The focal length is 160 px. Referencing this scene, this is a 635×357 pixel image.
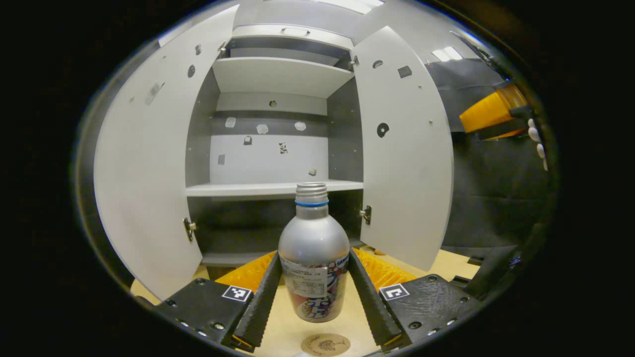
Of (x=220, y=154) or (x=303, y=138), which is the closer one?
(x=220, y=154)

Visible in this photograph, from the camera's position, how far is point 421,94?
21.7 centimetres

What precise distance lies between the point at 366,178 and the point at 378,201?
0.255 feet

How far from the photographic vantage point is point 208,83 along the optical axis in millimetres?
308

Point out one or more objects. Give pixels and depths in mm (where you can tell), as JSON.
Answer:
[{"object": "round brown coaster", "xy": [325, 343]}, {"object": "open cabinet", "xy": [270, 188], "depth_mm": 320}, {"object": "silver bottle", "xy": [313, 258], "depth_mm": 101}]

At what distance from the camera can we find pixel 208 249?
32.1 centimetres

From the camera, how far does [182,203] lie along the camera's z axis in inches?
9.21

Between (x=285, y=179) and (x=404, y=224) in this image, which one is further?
(x=285, y=179)

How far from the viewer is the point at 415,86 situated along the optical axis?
0.729ft

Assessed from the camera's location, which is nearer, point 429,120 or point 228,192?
point 429,120

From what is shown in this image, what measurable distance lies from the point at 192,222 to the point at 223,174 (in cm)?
28.7

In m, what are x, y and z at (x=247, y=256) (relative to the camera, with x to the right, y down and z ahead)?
(-0.176, 0.218, 0.328)

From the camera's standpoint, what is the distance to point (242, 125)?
0.531m

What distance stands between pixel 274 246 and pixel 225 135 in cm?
47.9

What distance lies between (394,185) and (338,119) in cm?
37.4

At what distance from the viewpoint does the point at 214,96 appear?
41.1 centimetres

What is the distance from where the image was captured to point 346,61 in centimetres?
44.4

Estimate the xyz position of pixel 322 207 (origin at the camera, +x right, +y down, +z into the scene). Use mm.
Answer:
(4, 23, 118)
